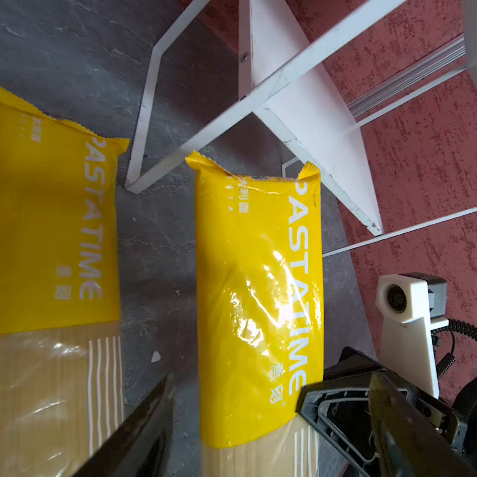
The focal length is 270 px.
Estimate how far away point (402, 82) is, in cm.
74.0
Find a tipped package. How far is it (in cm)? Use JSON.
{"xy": [258, 289], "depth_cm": 15.4}
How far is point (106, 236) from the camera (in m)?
0.209
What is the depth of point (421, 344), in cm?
20.6
